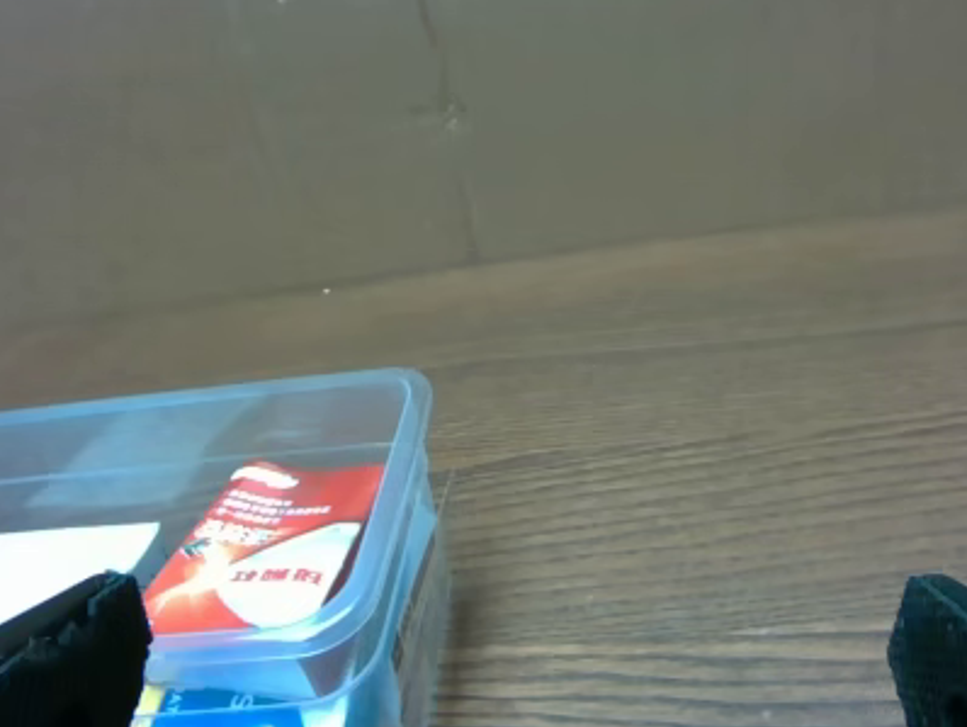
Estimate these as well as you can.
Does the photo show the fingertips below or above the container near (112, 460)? In the photo, the fingertips are below the container near (112, 460).
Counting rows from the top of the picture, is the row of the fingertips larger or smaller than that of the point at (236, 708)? The row number is smaller for the fingertips.
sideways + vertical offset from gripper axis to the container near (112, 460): To line the gripper up with the container near (112, 460) in its own frame, it should move 6.9 inches left and 4.9 inches down.
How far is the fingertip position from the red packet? The fingertips are 8.1 inches from the red packet.
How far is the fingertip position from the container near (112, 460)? The fingertips are 12.1 inches from the container near (112, 460).
